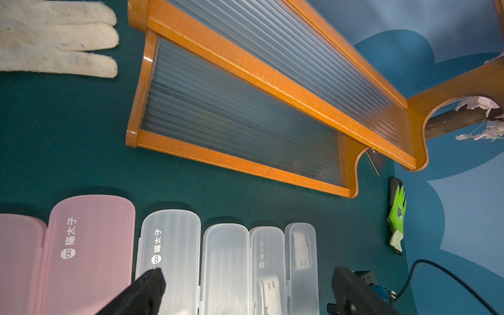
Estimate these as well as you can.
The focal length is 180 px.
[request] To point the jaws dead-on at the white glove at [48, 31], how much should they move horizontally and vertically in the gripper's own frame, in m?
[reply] Left 0.229 m and up 0.131 m
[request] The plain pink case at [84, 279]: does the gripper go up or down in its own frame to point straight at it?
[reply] Down
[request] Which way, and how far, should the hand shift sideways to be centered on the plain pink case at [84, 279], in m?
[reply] Left 0.168 m
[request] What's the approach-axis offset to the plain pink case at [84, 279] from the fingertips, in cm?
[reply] 5.2 cm
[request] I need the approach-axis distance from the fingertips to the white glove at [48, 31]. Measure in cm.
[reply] 18.7 cm
